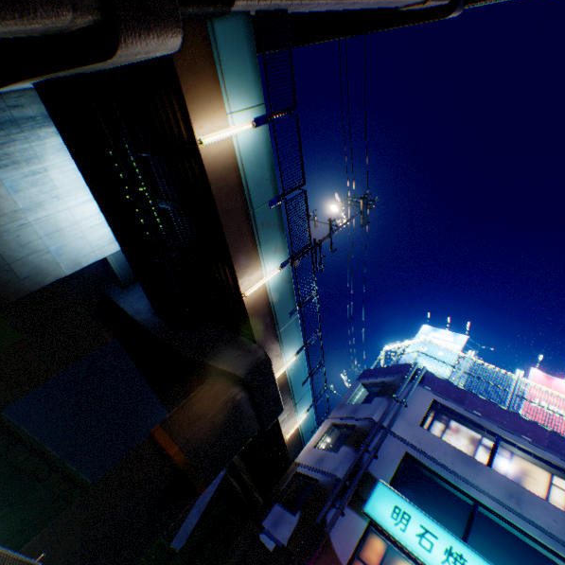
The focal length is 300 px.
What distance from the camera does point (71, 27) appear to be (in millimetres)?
5167

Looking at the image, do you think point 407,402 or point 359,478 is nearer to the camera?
point 359,478

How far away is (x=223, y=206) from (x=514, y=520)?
14496 millimetres

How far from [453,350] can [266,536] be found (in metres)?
12.6

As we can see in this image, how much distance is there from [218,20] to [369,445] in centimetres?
1558

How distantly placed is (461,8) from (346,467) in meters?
22.2

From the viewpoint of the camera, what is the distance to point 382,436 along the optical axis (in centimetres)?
1311

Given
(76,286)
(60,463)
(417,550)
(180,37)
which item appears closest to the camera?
(180,37)

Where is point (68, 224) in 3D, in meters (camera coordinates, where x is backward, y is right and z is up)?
(-13.73, -9.61, 2.60)

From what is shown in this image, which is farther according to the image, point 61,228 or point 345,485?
point 61,228

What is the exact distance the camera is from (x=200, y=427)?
33.8 ft

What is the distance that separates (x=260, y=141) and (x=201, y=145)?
6.94 feet

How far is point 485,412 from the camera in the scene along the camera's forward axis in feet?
44.8

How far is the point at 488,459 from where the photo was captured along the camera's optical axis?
40.2ft

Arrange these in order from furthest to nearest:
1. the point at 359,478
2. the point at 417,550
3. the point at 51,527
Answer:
1. the point at 359,478
2. the point at 417,550
3. the point at 51,527

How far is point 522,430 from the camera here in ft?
42.1

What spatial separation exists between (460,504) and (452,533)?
154 centimetres

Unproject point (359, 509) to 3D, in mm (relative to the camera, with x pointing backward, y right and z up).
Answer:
(-11539, 2906, -8567)

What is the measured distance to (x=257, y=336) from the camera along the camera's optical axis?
12.1 metres

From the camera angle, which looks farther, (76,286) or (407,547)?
(76,286)

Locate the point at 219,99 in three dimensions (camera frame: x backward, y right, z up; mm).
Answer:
(-7718, -1620, 4691)

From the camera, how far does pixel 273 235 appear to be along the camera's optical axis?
10.8 m

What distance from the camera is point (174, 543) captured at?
34.4 metres
